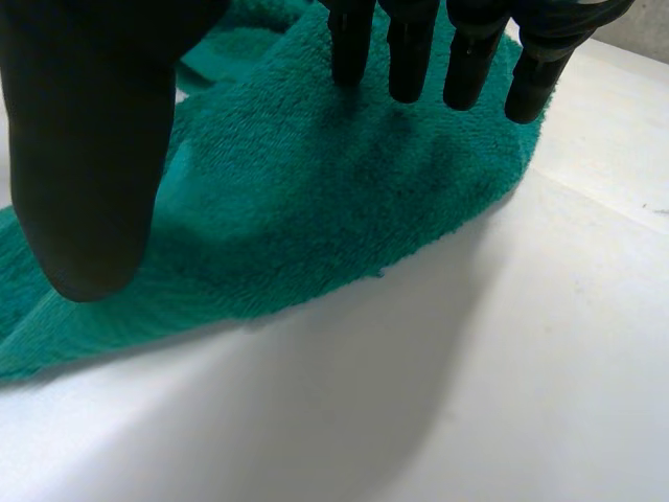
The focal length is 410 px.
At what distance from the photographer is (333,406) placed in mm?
248

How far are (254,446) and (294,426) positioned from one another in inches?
0.99

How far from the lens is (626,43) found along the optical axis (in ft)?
2.003

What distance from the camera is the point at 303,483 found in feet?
0.748

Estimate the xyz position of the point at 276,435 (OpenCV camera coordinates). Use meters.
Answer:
(-0.032, 0.110, 0.241)

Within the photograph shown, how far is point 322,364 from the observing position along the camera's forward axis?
26.1 cm

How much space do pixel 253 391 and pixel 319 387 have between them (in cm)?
4.1

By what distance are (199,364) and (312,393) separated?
7.4 cm

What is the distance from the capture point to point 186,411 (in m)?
0.247

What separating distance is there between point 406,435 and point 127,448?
0.532 feet

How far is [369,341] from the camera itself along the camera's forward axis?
0.880 feet

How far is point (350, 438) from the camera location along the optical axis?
23.9cm

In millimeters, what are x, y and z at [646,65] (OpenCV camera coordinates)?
(410, -237, 531)

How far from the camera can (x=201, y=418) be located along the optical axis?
24.5cm

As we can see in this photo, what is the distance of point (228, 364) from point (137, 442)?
6.6 centimetres

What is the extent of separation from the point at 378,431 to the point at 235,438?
0.275 feet

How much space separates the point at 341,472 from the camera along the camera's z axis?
0.755ft

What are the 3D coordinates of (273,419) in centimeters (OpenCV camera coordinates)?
(-3.4, 10.3, 24.5)
